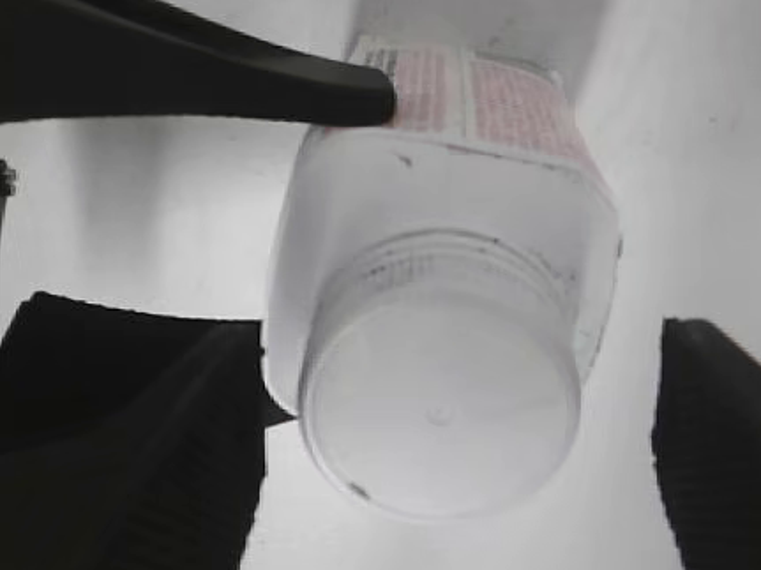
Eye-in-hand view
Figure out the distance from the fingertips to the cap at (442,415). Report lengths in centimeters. 0.5
